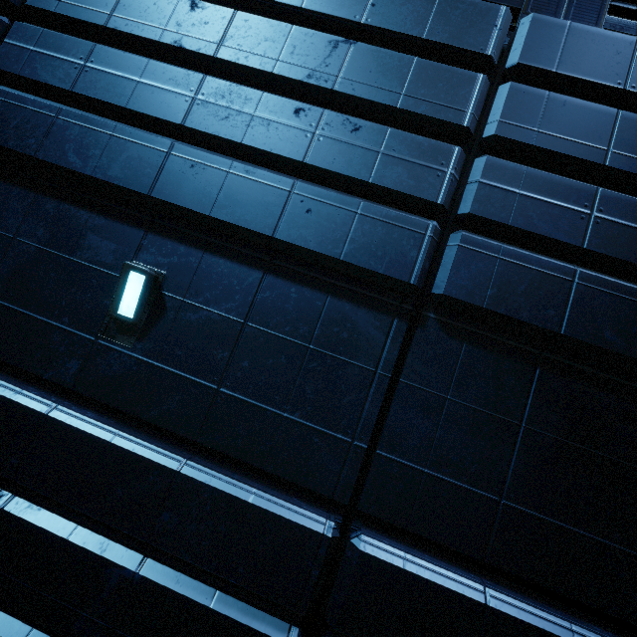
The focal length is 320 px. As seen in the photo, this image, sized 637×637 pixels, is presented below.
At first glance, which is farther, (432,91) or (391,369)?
(432,91)

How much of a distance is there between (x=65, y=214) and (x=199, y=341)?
7.56 ft

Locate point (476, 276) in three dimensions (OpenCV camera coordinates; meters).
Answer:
(1.59, -0.43, 3.20)

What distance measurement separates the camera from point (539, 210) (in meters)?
3.28

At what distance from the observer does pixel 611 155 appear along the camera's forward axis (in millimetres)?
3328

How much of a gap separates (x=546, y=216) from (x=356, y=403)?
8.97 ft

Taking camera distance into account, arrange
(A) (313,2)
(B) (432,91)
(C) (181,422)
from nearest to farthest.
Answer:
(C) (181,422) → (B) (432,91) → (A) (313,2)

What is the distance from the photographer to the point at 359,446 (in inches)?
126

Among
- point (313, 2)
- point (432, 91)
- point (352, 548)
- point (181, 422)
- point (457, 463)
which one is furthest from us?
point (313, 2)

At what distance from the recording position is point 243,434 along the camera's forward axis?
3289mm

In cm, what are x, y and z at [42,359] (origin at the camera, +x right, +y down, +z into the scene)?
(-306, 46, 353)

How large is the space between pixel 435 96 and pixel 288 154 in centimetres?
177

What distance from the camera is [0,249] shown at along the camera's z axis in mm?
3766

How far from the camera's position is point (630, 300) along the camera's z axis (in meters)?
3.09

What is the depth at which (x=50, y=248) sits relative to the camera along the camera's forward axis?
373 cm

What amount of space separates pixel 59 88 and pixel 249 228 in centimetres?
302

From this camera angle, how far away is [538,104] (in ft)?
11.4

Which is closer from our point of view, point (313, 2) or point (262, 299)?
point (262, 299)

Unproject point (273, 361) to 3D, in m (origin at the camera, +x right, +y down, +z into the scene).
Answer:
(-0.48, 0.46, 3.39)

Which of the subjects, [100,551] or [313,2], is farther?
[313,2]

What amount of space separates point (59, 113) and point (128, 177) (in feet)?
4.15

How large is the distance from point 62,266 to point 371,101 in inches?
158

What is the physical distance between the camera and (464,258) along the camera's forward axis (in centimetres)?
324
